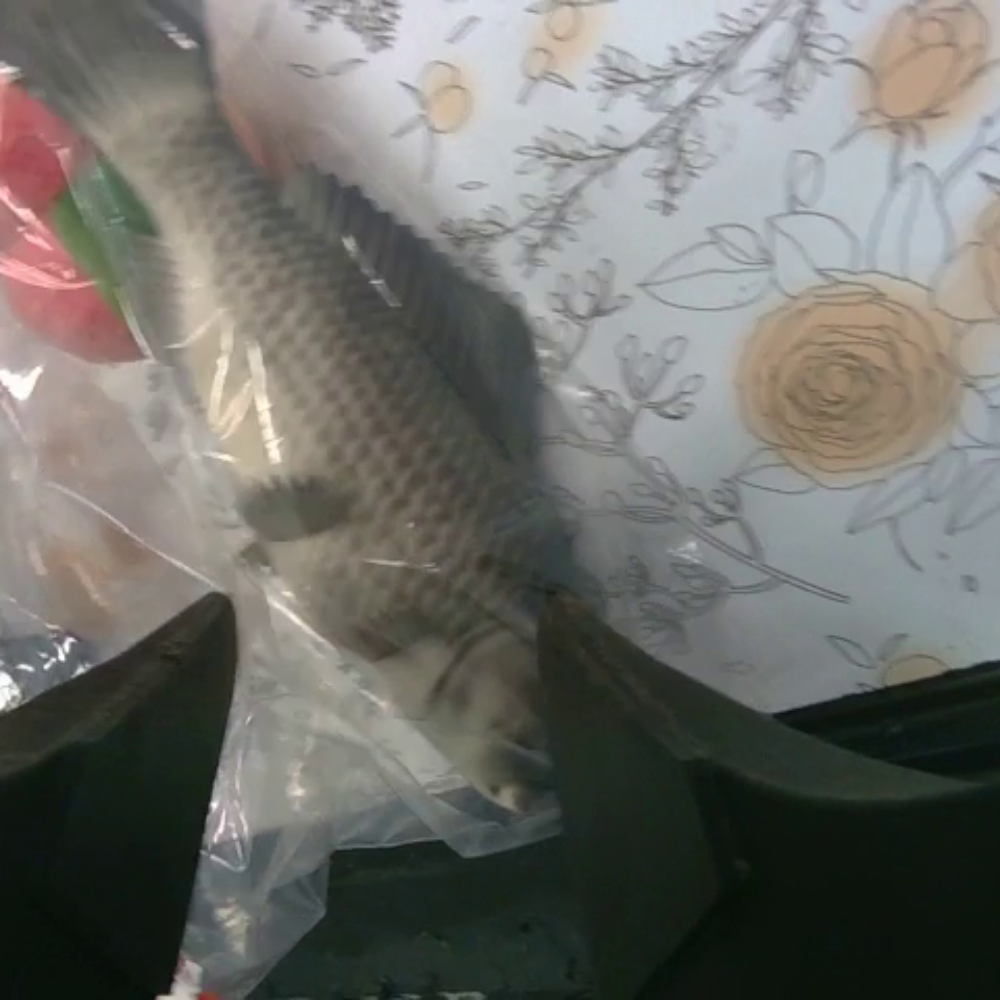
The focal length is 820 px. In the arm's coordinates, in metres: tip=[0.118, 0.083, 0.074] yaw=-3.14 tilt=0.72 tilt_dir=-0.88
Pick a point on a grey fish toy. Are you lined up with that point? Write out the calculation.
Grey fish toy: at (401, 519)
Spot straight below the gripper: (445, 568)
Gap right in the image ≈ -0.010 m
Gap up in the image ≈ 0.009 m
Image right, in the arm's axes = (cos(yaw), sin(yaw)) = (cos(-3.14), sin(-3.14)) = (-1.000, -0.002)
Image up, in the arm's axes = (-sin(yaw), cos(yaw)) = (0.002, -1.000)
Move = gap right * image right + gap up * image up = -0.010 * (-1.000, -0.002) + 0.009 * (0.002, -1.000) = (0.010, -0.009) m
New position = tip + move = (0.118, 0.083) + (0.010, -0.009) = (0.128, 0.074) m
Length of the move = sqrt(0.010^2 + (-0.009)^2) = 0.013 m
Lined up (within 0.02 m)? 0.013 < 0.02, so yes
